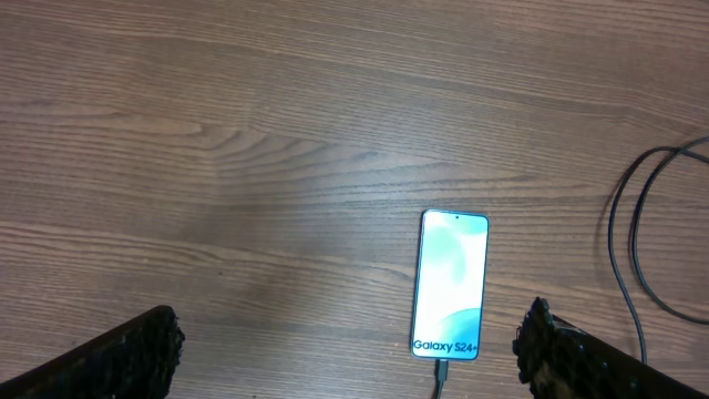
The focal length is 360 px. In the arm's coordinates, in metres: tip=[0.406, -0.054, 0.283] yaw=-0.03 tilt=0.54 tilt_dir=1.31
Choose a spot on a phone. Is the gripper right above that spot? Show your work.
Phone: at (447, 325)
Where the gripper would land: (316, 251)
Gap right in the picture ≈ 0.141 m
Gap up in the picture ≈ -0.078 m
Picture right, in the arm's axes = (cos(yaw), sin(yaw)) = (cos(-0.03), sin(-0.03)) = (1.000, -0.030)
Picture up, in the arm's axes = (-sin(yaw), cos(yaw)) = (0.030, 1.000)
Move = gap right × picture right + gap up × picture up = 0.141 × (1.000, -0.030) + (-0.078) × (0.030, 1.000) = (0.139, -0.082) m
Target = tip + move = (0.406, -0.054) + (0.139, -0.082) = (0.545, -0.136) m
Length of the move = √(0.139² + (-0.082)²) = 0.161 m
Lined up (within 0.02 m)? 0.161 ≥ 0.02, so no
